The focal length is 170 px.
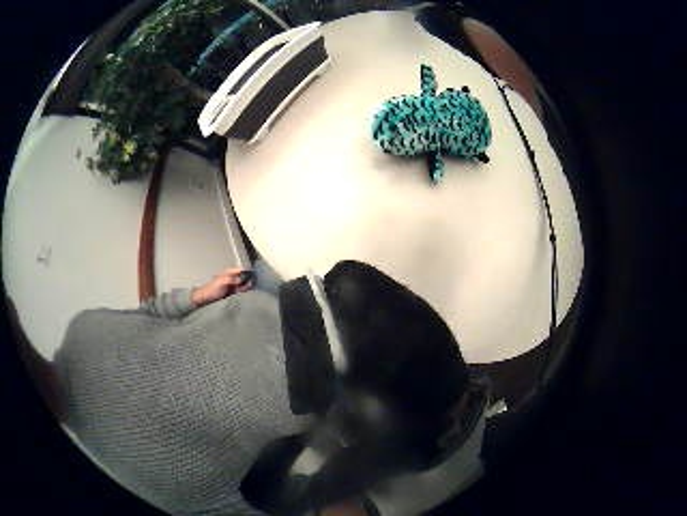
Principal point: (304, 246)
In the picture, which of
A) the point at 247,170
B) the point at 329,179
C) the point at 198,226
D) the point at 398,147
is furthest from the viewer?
the point at 198,226

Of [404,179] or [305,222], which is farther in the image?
[305,222]

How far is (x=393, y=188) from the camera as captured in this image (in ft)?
0.602

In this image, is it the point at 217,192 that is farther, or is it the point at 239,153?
the point at 217,192

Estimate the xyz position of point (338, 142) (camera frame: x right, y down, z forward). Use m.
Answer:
(0.053, -0.165, 0.235)

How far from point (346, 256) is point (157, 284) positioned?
1085mm

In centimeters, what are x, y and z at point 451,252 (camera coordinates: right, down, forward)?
(15.6, 0.6, 13.9)

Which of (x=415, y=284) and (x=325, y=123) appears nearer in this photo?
(x=415, y=284)

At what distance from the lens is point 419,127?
118 mm

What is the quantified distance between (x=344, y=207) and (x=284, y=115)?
297mm

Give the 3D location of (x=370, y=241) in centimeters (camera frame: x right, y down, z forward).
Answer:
(8.0, -0.6, 19.5)

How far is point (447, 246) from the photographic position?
0.143m

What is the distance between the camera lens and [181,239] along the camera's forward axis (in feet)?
3.362

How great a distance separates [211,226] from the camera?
1.295 metres

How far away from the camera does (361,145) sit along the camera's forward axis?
21.2 cm

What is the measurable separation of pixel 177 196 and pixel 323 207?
1.501 metres

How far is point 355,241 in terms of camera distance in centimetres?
20.6

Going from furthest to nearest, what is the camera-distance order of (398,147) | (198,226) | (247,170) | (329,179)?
(198,226) → (247,170) → (329,179) → (398,147)

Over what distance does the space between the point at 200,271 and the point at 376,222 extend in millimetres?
1163

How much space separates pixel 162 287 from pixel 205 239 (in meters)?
0.508

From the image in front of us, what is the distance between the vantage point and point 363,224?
0.662 feet

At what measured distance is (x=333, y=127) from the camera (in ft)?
0.794

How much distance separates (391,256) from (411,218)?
5.0 cm
